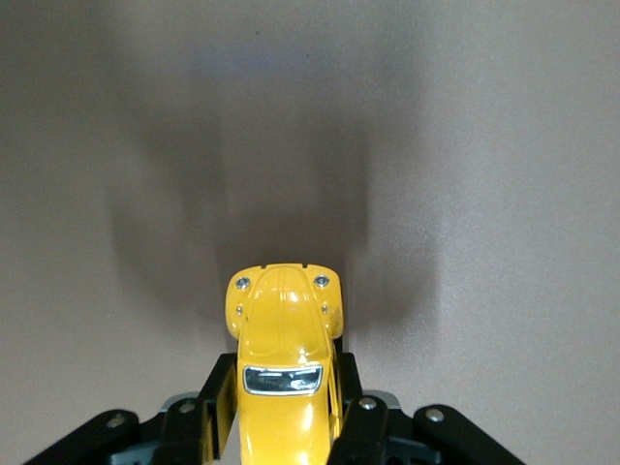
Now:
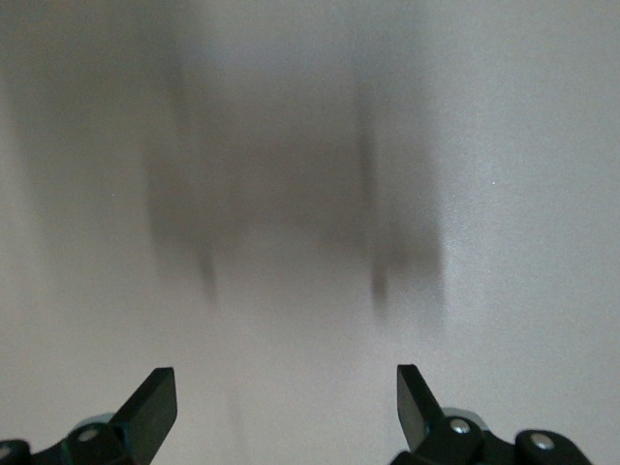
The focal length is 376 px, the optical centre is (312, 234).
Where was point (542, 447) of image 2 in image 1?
on the gripper
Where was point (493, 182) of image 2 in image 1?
[569, 351]
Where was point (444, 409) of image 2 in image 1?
on the gripper
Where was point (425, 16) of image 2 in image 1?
[511, 162]
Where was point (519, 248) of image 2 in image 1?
[593, 425]
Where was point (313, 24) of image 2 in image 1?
[374, 154]
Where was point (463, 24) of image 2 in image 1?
[554, 176]
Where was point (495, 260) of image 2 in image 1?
[563, 433]
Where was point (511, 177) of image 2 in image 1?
[592, 349]
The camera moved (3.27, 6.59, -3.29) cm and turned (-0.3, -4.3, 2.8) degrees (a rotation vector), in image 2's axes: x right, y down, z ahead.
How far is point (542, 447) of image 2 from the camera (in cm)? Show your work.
In image 1: it moves with the camera, so can't triangulate
Estimated depth ≈ 9.3 cm
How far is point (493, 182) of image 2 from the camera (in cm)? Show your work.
In image 1: (569, 351)
Lens distortion: small
Corrected for the turn = (569, 351) rotated by (0.3, 4.3, -2.8) degrees = (618, 341)
Parallax in y = 341 - 182 = 159 px
Pixels from centre = 341 - 234 = 107 px
Depth = (focal length · move down - pixels from centre · move ahead) / parallax = (376 · 6.59 - 107 · (-3.29)) / 159 = (2477.84 - (-352.03)) / 159 = 2829.87 / 159 = 17.8 cm
